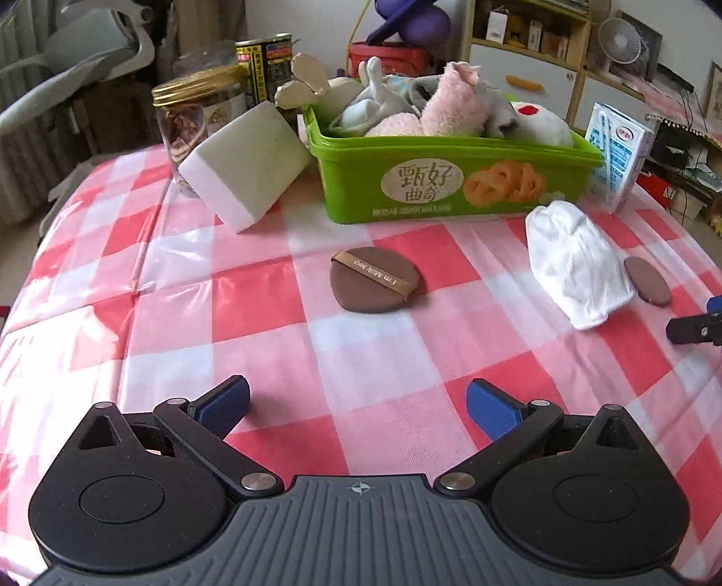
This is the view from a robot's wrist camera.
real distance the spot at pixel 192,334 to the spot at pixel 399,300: 4.7 inches.
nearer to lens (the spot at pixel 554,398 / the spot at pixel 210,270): The spot at pixel 554,398.
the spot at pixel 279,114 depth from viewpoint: 9.7 inches.
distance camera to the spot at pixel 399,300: 7.3 inches.
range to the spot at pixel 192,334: 6.9 inches.
